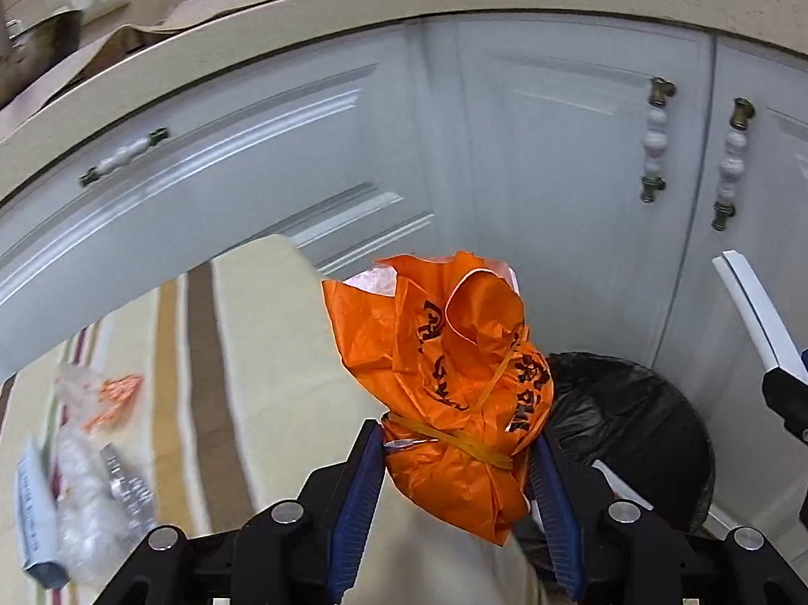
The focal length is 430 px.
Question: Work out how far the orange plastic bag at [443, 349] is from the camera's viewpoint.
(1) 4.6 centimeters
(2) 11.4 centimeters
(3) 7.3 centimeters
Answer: 2

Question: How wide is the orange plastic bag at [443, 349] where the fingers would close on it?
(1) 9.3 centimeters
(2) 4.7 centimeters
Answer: 2

